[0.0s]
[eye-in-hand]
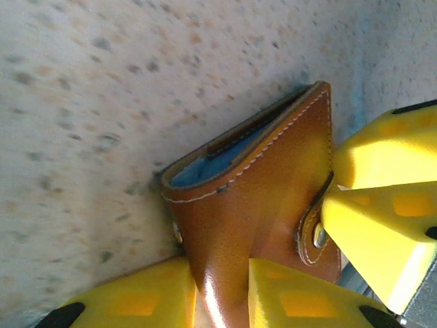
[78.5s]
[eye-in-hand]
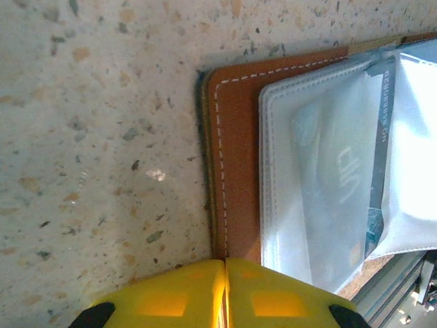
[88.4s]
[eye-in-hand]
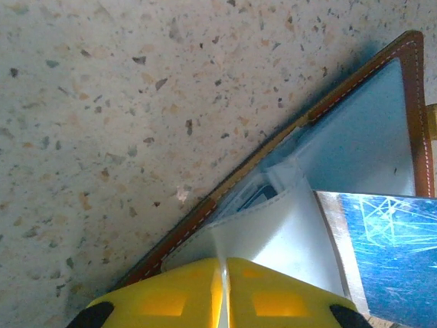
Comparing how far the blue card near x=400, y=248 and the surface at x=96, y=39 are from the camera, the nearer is the surface at x=96, y=39.
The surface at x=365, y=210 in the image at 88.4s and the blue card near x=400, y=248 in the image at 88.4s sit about 2 cm from each other.
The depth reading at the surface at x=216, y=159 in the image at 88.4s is 9 cm.
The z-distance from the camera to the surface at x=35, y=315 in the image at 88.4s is 7 cm.
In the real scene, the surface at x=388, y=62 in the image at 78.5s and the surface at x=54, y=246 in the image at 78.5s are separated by 13 cm, point to point.
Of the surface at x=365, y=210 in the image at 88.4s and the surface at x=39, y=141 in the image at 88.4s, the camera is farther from the surface at x=365, y=210 in the image at 88.4s.
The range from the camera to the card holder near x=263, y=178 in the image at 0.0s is 9 cm.
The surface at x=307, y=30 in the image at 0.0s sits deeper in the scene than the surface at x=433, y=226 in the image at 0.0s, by 3 cm.
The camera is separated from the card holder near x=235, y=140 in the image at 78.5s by 8 cm.
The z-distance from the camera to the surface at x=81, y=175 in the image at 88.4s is 7 cm.
